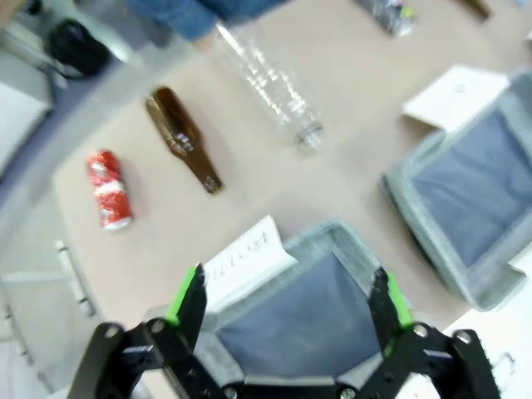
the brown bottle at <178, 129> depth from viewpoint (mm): 413
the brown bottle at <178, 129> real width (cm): 5
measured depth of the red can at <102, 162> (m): 0.44
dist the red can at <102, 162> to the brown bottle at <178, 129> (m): 0.15
